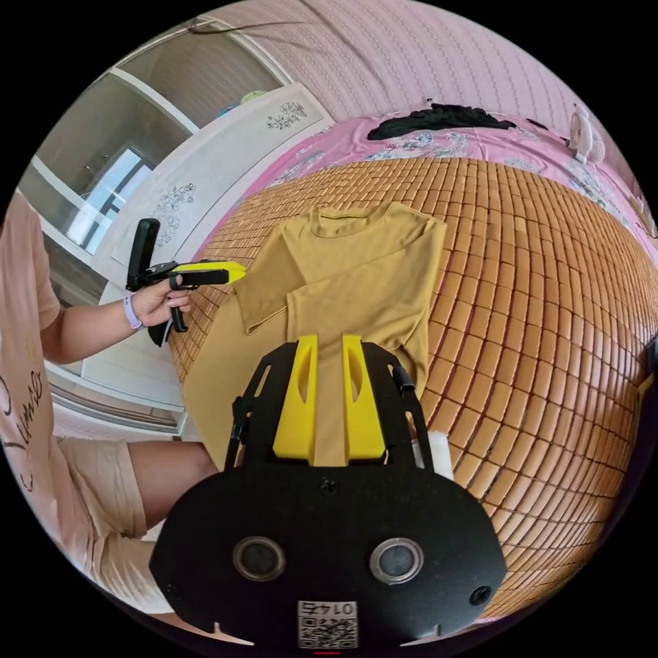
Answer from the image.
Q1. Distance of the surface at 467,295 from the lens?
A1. Approximately 21.2 centimetres.

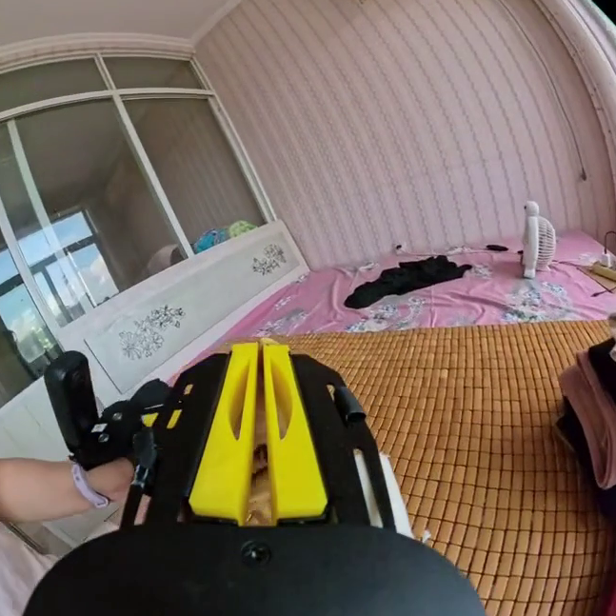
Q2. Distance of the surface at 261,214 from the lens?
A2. Approximately 244.1 centimetres.

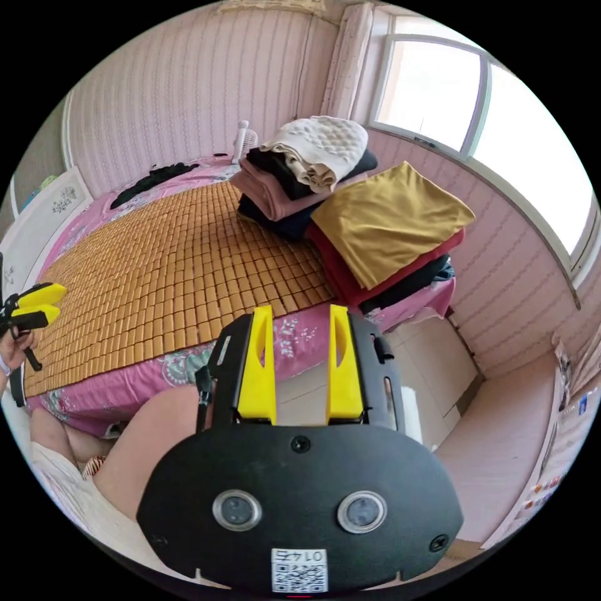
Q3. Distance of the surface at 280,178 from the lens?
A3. Approximately 34.3 centimetres.

